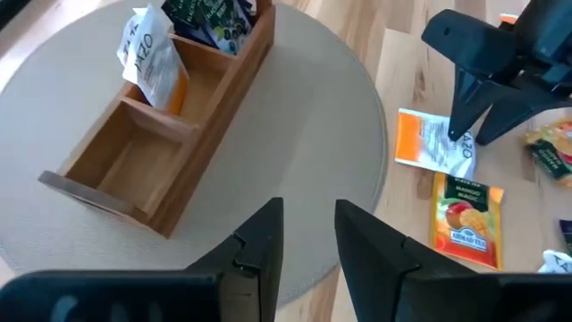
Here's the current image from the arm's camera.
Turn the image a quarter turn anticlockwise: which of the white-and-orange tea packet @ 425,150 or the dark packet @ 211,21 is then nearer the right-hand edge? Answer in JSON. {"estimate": "the white-and-orange tea packet"}
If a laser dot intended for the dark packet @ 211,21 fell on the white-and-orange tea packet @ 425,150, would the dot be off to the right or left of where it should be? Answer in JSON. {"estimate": "right"}
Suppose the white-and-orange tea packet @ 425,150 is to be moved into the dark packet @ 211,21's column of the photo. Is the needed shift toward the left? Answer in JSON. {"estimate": "yes"}
